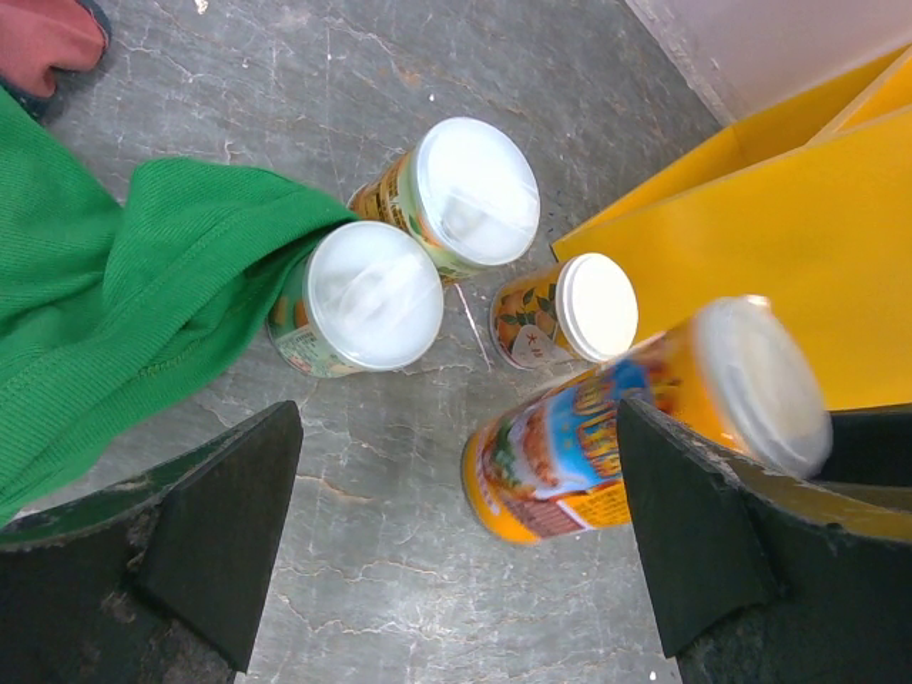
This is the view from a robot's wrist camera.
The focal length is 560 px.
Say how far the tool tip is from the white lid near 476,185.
Distance from the claw tips to the white lid near 476,185 is estimated at 0.156 m.
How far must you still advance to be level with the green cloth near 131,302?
Along the tool axis, the green cloth near 131,302 sits beyond the tool tip by 0.071 m.
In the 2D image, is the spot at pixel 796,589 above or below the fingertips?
The spot at pixel 796,589 appears below the fingertips in the 2D image.
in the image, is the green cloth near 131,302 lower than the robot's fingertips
No.
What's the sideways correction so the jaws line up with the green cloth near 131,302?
Compared with the fingertips, the green cloth near 131,302 sits off to the side by 0.128 m left.
